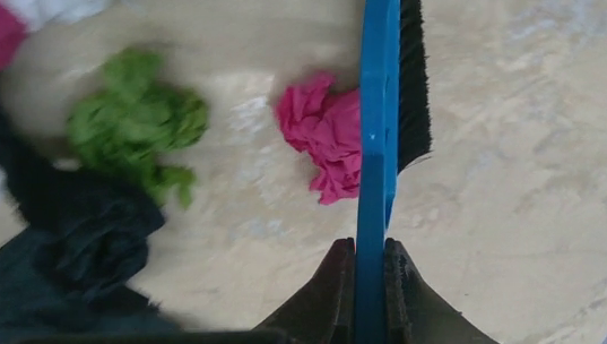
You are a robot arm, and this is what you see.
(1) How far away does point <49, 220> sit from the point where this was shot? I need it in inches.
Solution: 6.9 inches.
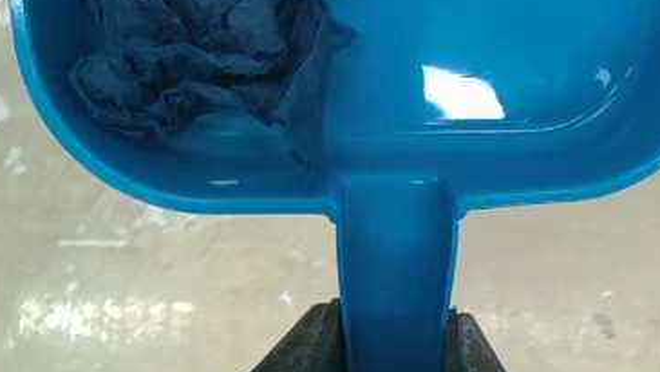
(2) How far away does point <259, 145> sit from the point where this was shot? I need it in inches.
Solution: 5.7 inches.
